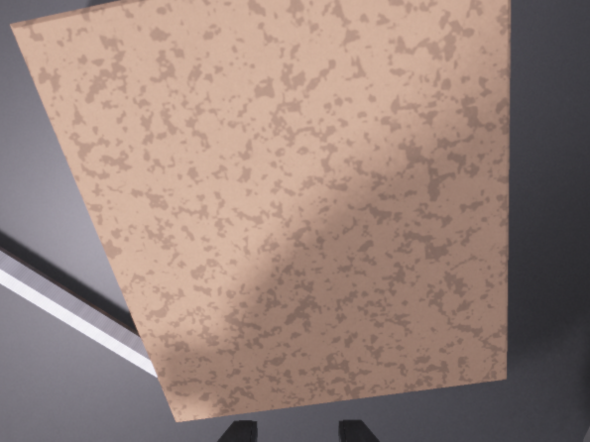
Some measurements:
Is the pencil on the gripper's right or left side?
left
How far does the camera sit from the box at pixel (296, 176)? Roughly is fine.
8cm
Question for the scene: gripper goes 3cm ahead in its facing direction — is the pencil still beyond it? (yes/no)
no
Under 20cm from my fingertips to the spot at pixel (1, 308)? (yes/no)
yes
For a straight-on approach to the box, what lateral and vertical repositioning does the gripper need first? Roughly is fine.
left: 0cm; up: 7cm
